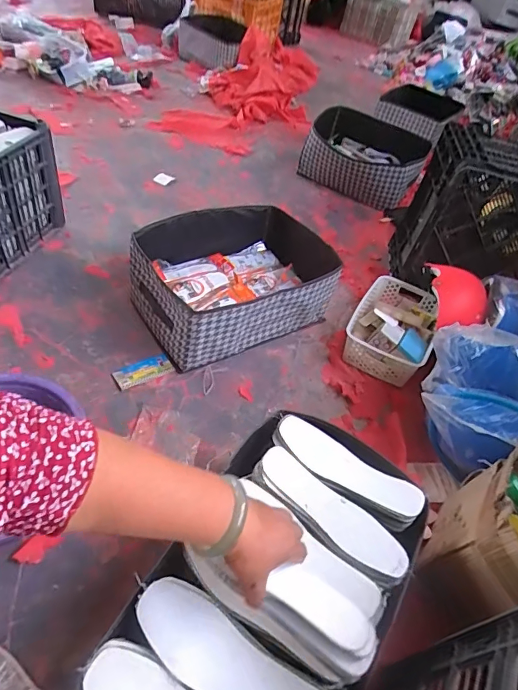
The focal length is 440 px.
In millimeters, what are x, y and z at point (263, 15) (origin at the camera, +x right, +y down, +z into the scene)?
(22, -1744, 2344)

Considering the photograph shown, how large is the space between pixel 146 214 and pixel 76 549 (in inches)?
41.98

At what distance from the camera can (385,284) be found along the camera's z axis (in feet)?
3.96

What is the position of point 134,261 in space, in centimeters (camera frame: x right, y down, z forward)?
(-28.1, -18.8, 99.8)

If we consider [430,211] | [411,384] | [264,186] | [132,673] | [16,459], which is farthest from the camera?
[264,186]

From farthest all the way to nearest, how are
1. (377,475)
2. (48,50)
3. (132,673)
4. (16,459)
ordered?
(48,50) → (377,475) → (132,673) → (16,459)

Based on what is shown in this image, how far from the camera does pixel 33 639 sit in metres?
0.62

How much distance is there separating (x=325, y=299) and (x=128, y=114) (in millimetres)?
1468

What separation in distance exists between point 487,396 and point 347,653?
542 millimetres

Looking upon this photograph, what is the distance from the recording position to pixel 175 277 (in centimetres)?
108.6

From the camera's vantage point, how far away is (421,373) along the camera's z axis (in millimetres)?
985

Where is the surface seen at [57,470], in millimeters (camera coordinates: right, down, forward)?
(-147, 92, 323)

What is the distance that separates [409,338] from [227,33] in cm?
219.6

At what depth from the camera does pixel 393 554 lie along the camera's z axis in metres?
0.58

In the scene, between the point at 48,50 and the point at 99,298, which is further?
the point at 48,50

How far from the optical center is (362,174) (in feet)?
5.21

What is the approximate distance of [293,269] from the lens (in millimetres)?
1188

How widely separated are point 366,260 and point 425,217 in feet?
0.85

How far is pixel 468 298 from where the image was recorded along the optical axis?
1.06m

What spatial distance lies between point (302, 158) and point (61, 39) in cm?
144.8

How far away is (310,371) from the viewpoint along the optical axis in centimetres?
104.5

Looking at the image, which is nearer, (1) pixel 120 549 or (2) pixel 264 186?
(1) pixel 120 549
